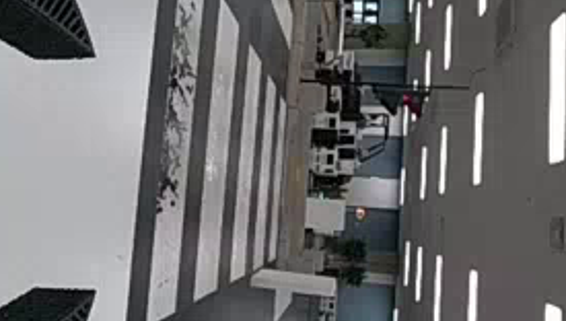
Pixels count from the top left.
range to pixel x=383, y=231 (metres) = 14.27
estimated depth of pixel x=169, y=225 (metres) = 2.61
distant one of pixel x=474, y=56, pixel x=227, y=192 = pixel x=474, y=56
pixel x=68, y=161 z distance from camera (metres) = 0.47
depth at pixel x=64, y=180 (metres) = 0.46
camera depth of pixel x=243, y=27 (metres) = 4.02
